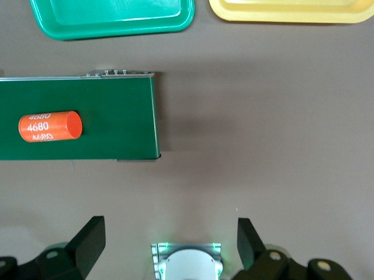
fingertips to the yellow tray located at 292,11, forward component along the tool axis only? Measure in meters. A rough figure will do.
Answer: 0.21
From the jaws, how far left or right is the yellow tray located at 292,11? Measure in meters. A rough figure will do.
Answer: right: 0.17
